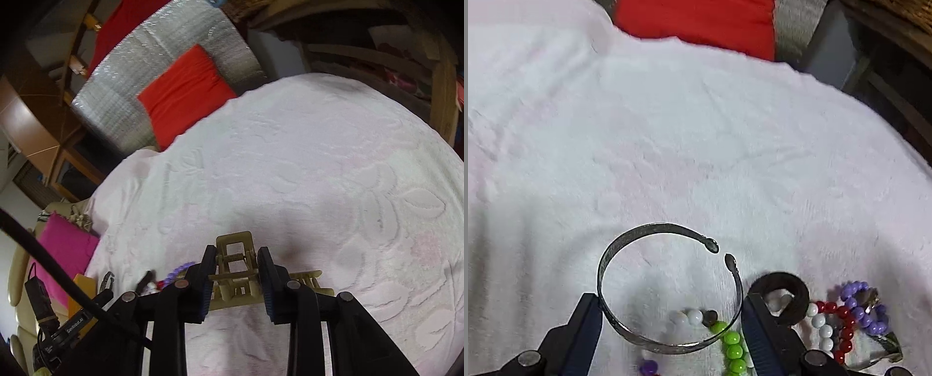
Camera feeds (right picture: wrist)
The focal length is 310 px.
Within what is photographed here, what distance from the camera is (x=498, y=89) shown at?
300mm

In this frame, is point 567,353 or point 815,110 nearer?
point 567,353

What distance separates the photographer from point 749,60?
56.2 cm

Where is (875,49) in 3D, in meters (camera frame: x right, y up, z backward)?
(0.637, 0.513, -0.884)

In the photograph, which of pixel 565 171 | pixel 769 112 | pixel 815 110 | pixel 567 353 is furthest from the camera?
pixel 815 110

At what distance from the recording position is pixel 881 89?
890 millimetres

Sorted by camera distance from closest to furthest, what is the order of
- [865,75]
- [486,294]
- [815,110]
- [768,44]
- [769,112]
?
1. [486,294]
2. [769,112]
3. [815,110]
4. [768,44]
5. [865,75]

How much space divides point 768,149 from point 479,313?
29.9 cm

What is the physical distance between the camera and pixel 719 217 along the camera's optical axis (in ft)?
0.762

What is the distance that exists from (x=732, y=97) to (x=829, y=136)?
0.492ft

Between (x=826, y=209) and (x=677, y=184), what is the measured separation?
0.480ft

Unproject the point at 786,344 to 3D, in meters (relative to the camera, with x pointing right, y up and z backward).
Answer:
(0.027, -0.046, -0.081)

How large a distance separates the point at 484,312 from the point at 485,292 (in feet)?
0.046

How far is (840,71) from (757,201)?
100.6 centimetres

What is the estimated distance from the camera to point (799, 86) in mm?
541

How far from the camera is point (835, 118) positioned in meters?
0.477

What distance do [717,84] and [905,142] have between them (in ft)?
1.510

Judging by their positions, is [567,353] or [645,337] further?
[645,337]

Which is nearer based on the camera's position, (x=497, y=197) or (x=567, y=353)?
(x=567, y=353)

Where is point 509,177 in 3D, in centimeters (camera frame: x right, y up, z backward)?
(-14.8, 1.2, -20.6)

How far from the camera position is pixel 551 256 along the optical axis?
174 mm

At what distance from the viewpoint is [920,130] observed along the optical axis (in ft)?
2.385

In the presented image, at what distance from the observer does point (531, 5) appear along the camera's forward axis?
15.85 inches
